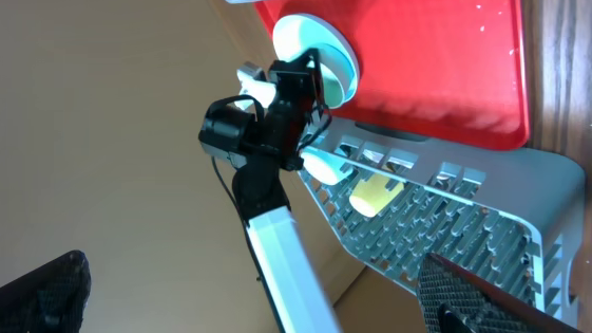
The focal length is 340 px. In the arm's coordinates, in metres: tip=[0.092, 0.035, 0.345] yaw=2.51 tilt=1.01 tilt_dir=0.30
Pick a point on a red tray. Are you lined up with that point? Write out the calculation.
Red tray: at (421, 6)
Spot straight below the gripper: above the picture
Offset right in the picture ≈ -0.062 m
Offset up in the picture ≈ -0.208 m
Picture right, in the arm's axes = (cos(yaw), sin(yaw)) = (cos(2.51), sin(2.51)) = (-0.807, 0.590)
Picture up, in the arm's axes = (-sin(yaw), cos(yaw)) = (-0.590, -0.807)
Move = offset right × picture right + offset up × picture up = -0.062 × (-0.807, 0.590) + (-0.208) × (-0.590, -0.807) = (0.173, 0.131) m
Target = tip + move = (0.092, 0.035) + (0.173, 0.131) = (0.265, 0.166) m
Distance to move = √(0.173² + 0.131²) = 0.217 m
Lined up (within 0.02 m)? 0.217 ≥ 0.02, so no
